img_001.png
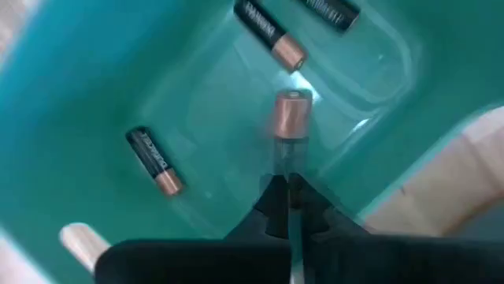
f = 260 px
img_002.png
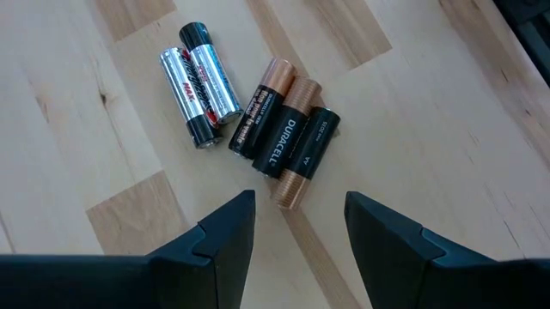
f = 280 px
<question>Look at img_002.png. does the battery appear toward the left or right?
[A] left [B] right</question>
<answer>A</answer>
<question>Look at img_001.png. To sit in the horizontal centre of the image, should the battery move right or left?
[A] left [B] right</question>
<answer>B</answer>
